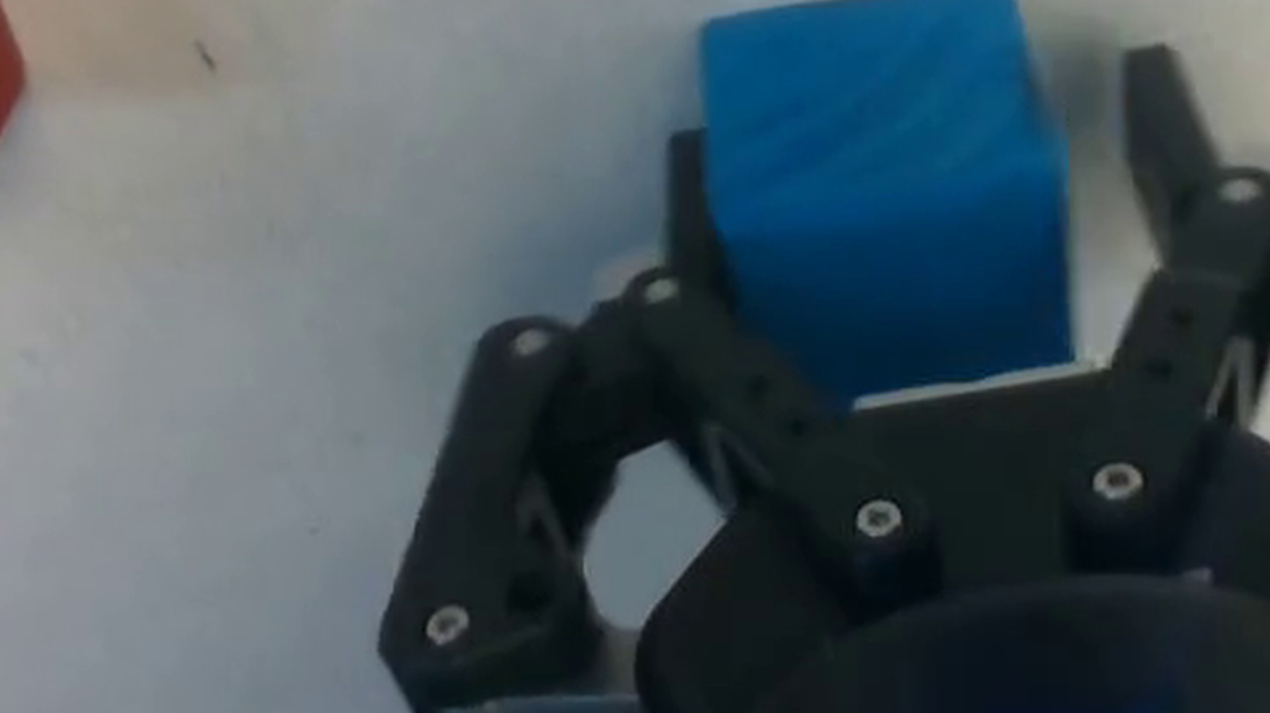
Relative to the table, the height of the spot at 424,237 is 0.0 cm.
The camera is 21.9 cm above the table.
